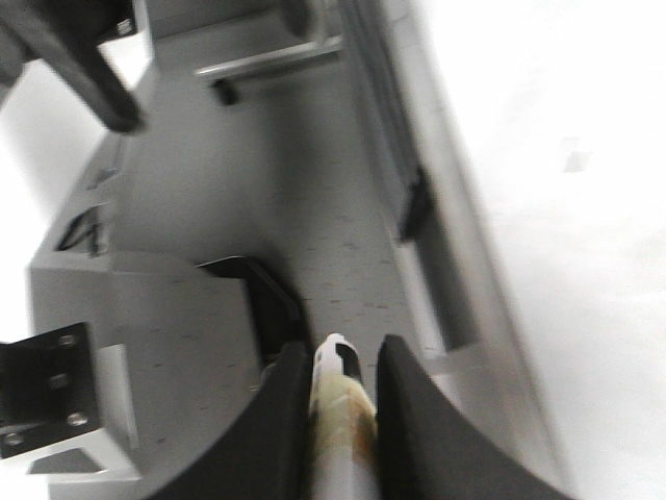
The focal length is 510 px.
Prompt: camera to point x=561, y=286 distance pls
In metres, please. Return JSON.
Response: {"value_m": 0.227}

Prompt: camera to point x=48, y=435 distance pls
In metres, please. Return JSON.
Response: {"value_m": 0.321}

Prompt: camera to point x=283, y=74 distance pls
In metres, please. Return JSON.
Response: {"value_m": 1.342}

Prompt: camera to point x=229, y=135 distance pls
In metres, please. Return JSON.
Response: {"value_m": 1.309}

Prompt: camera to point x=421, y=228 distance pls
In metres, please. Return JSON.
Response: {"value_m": 0.283}

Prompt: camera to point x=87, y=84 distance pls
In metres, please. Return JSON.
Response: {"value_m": 0.139}

